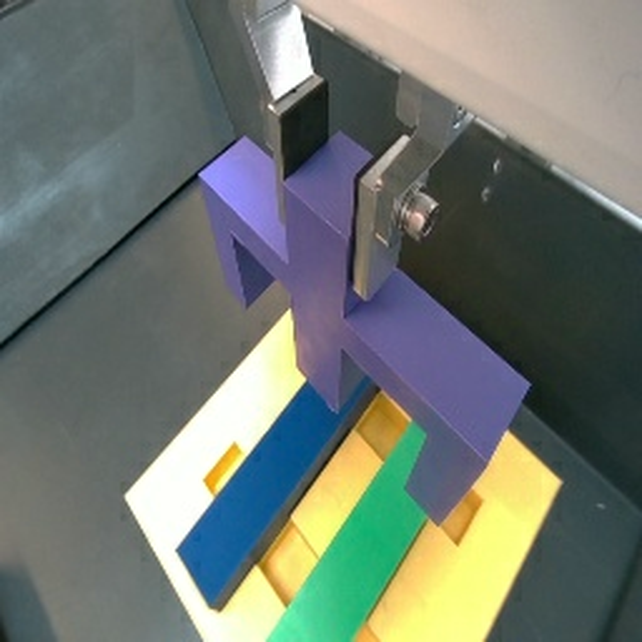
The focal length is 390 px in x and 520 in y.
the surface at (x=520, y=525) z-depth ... 10.7in.
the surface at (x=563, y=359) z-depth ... 12.4in.
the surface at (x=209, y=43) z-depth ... 19.4in.
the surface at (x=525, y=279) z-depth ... 12.2in.
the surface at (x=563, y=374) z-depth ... 12.6in.
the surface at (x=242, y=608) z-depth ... 10.3in.
